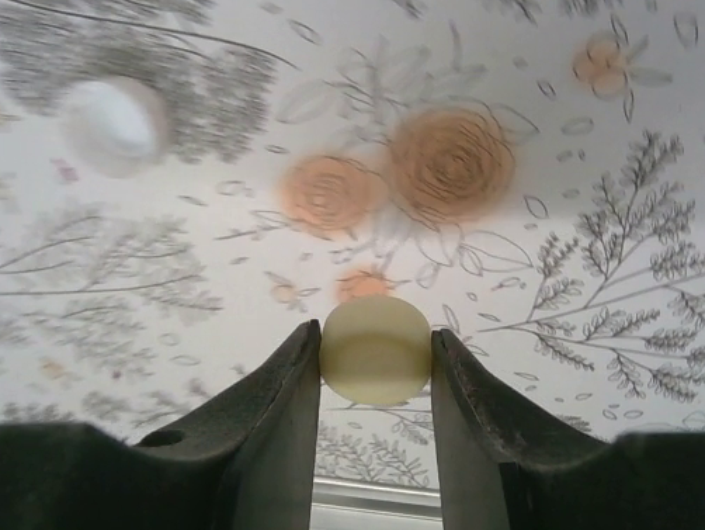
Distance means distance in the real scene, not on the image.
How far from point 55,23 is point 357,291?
0.13m

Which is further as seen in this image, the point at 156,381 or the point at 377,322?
the point at 156,381

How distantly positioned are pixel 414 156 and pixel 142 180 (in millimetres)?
94

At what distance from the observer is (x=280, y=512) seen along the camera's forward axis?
0.09 meters

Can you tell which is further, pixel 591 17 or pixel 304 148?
pixel 304 148

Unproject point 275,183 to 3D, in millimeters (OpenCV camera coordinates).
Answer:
(-25, -27, 186)

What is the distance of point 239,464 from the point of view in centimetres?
6.5

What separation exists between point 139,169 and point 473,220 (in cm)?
11.4

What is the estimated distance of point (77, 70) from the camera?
0.18 metres

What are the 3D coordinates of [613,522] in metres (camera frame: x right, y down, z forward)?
(0.020, 0.020, 0.041)

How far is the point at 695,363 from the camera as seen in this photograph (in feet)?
0.63

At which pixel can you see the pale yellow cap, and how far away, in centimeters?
(375, 349), 14.0 centimeters

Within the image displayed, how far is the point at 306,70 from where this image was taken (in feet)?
0.55

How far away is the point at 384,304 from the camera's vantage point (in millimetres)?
145

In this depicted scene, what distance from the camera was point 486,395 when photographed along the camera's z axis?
93 mm

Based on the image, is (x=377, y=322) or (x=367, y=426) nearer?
(x=377, y=322)

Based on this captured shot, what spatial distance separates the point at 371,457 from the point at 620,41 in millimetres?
186

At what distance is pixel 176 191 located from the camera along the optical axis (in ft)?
0.64
